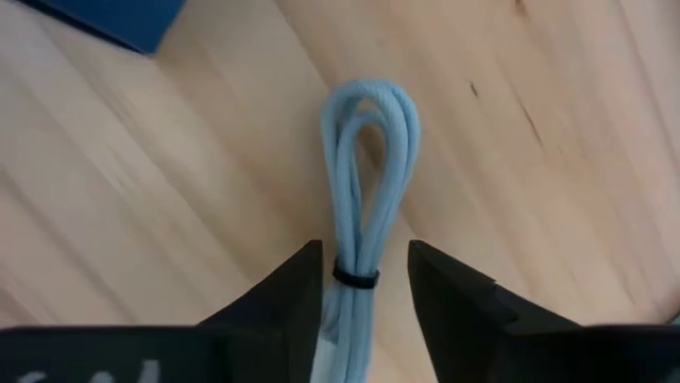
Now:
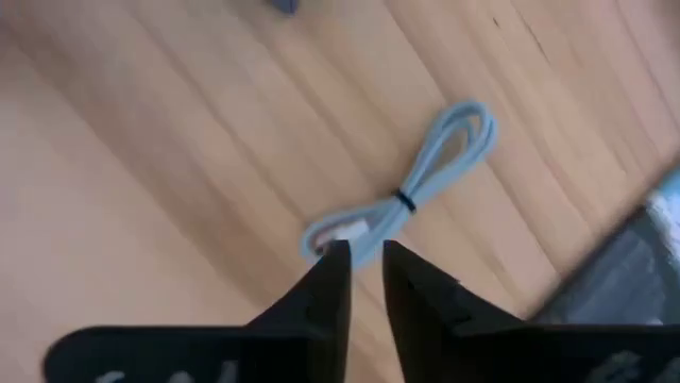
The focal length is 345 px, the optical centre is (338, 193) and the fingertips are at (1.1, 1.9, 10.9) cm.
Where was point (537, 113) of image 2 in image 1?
[520, 218]
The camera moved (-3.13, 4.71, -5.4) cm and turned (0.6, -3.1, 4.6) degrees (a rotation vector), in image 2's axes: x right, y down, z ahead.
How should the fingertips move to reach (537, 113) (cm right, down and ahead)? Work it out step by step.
In image 1: (520, 218)
Lens distortion: small
Without the rotation = (520, 218) rotated by (-0.6, 3.1, -4.6) degrees = (546, 207)
Parallax in y = 207 − 113 = 94 px
Pixels from centre = 207 − 193 = 14 px
Depth = (focal length × move down − pixels from centre × move ahead) / parallax = (345 × 4.71 − 14 × (-5.4)) / 94 = (1624.95 − (-75.6)) / 94 = 1700.55 / 94 = 18.1 cm
Right of the camera ≈ 10.6 cm
Down from the camera ≈ -4.3 cm
From the fingertips = (right, down, depth) − fingertips = (10.6, -4.3, 18.1) − (1.1, 1.9, 10.9) = (9.5, -6.2, 7.2) cm
Between the fingers? no
